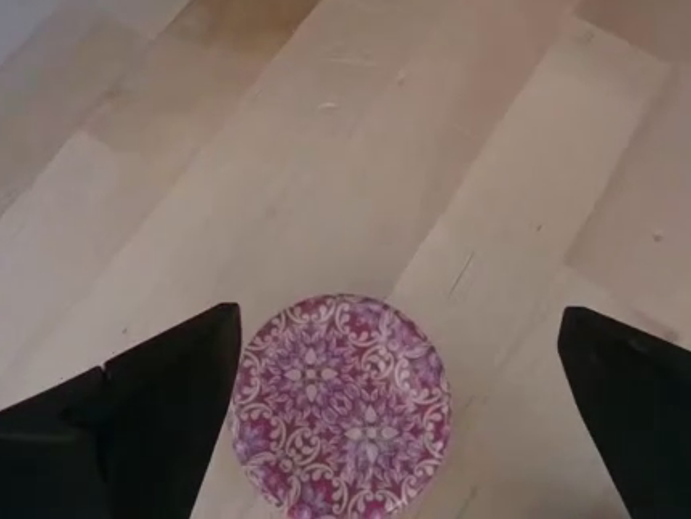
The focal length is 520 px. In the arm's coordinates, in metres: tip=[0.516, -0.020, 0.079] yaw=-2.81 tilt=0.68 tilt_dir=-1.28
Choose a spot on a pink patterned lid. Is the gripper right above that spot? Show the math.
Pink patterned lid: pixel (338, 408)
Going straight down, the gripper lands at: (382, 351)
Offset right in the picture ≈ -0.013 m
Offset up in the picture ≈ -0.016 m
Picture right, in the arm's axes = (cos(yaw), sin(yaw)) = (cos(-2.81), sin(-2.81)) = (-0.946, -0.326)
Picture up, in the arm's axes = (-sin(yaw), cos(yaw)) = (0.326, -0.946)
Move = offset right × picture right + offset up × picture up = -0.013 × (-0.946, -0.326) + (-0.016) × (0.326, -0.946) = (0.007, 0.019) m
Goal = tip + move = (0.516, -0.020) + (0.007, 0.019) = (0.523, -0.001) m
Distance to move = √(0.007² + 0.019²) = 0.02025 m
Lined up (within 0.02 m)? 0.02025 ≥ 0.02, so no
